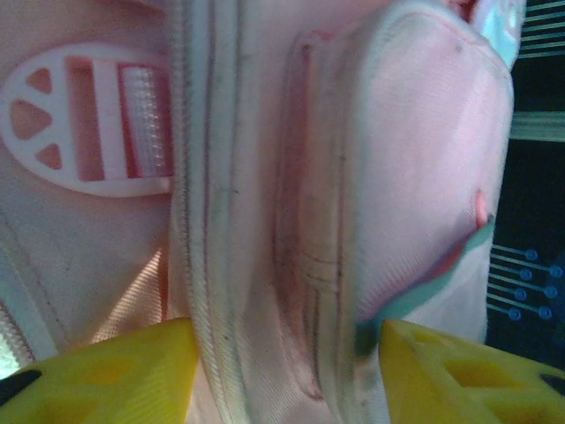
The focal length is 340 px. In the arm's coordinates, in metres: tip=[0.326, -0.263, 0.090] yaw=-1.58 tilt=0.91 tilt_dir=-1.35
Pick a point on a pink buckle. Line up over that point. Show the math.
Pink buckle: at (85, 124)
Spot straight below the gripper: (277, 332)
Gap right in the picture ≈ -0.029 m
Gap up in the picture ≈ 0.056 m
Picture right, in the arm's axes = (cos(yaw), sin(yaw)) = (cos(-1.58), sin(-1.58)) = (-0.009, -1.000)
Picture up, in the arm's axes = (-sin(yaw), cos(yaw)) = (1.000, -0.009)
Move = gap right × picture right + gap up × picture up = -0.029 × (-0.009, -1.000) + 0.056 × (1.000, -0.009) = (0.056, 0.028) m
New position = tip + move = (0.326, -0.263) + (0.056, 0.028) = (0.382, -0.235) m
Length of the move = √(0.056² + 0.028²) = 0.063 m
Lined up before the move (within 0.02 m)? 0.063 ≥ 0.02, so no
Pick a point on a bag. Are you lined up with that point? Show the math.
Bag: at (336, 139)
Spot straight below the gripper: (277, 332)
Gap right in the picture ≈ 0.014 m
Gap up in the picture ≈ 0.052 m
Picture right, in the arm's axes = (cos(yaw), sin(yaw)) = (cos(-1.58), sin(-1.58)) = (-0.009, -1.000)
Picture up, in the arm's axes = (-sin(yaw), cos(yaw)) = (1.000, -0.009)
Move = gap right × picture right + gap up × picture up = 0.014 × (-0.009, -1.000) + 0.052 × (1.000, -0.009) = (0.052, -0.014) m
New position = tip + move = (0.326, -0.263) + (0.052, -0.014) = (0.378, -0.277) m
Length of the move = √(0.052² + (-0.014)²) = 0.054 m
Lined up (within 0.02 m)? 0.054 ≥ 0.02, so no
